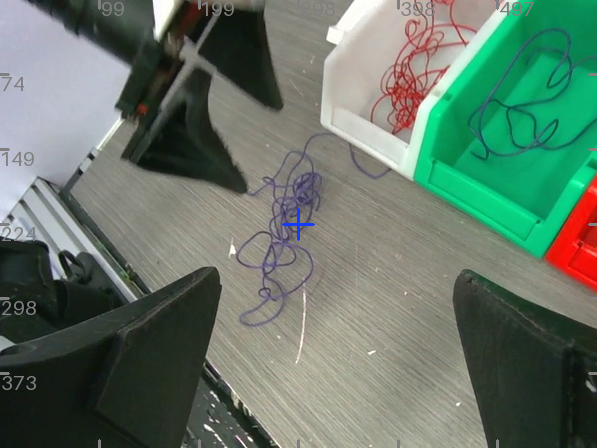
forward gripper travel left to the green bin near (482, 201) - 5.1 inches
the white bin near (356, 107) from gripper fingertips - 11.8 inches
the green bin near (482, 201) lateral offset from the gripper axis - 4.4 inches to the right
